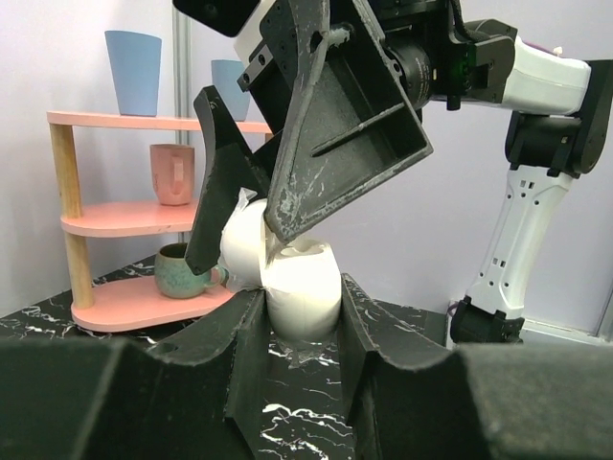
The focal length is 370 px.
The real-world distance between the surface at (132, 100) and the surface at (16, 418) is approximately 70.4 cm.
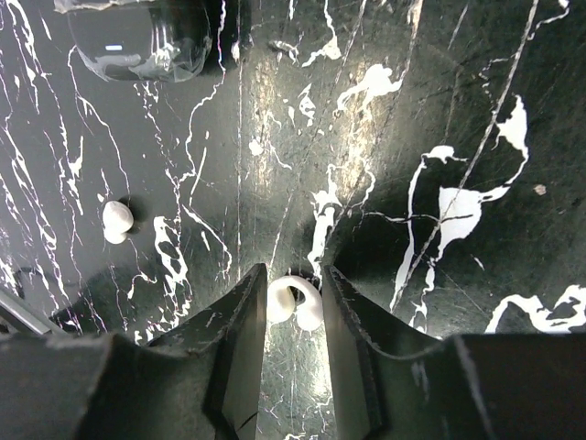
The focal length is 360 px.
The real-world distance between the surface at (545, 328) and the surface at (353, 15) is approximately 11.5 cm.
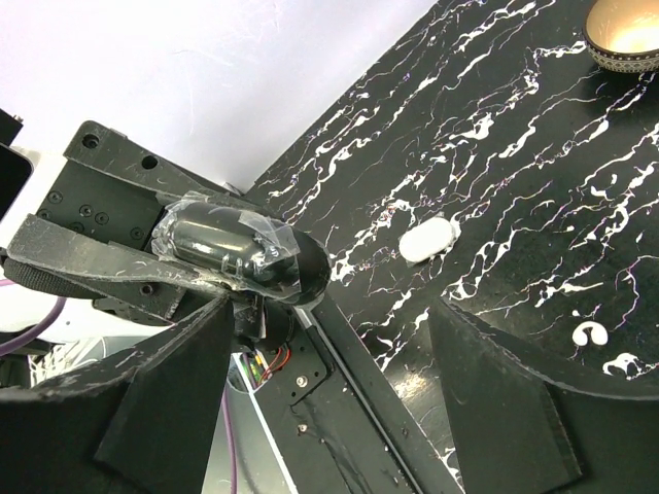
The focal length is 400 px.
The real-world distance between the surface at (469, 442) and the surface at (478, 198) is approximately 42.0 cm.
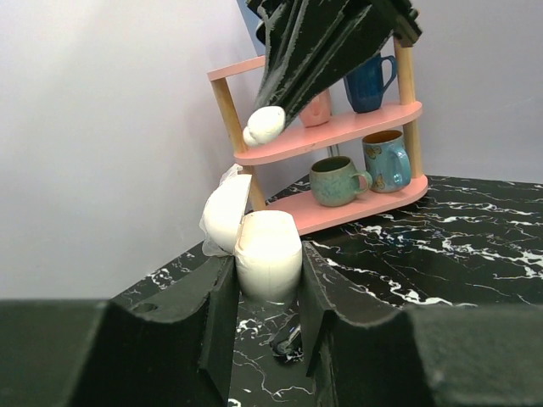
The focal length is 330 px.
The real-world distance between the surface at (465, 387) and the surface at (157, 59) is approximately 75.8 cm.
